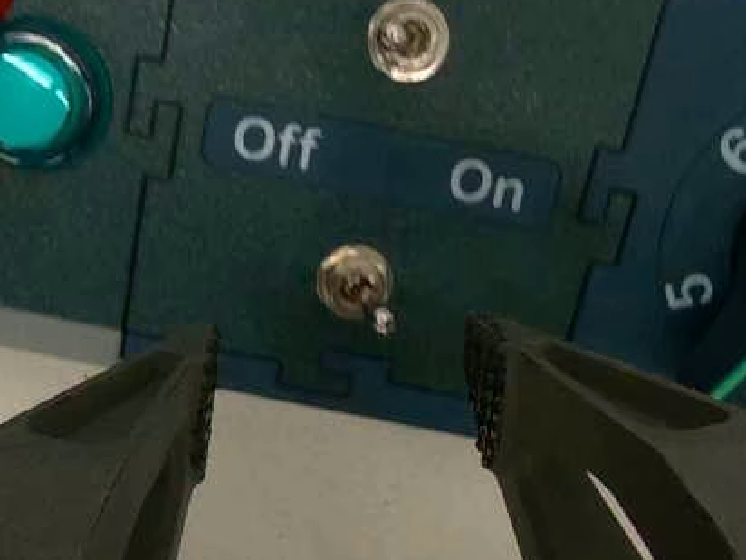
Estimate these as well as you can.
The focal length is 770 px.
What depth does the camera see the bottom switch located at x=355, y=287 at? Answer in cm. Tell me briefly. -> Roughly 17 centimeters.
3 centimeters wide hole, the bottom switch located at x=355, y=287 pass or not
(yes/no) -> yes
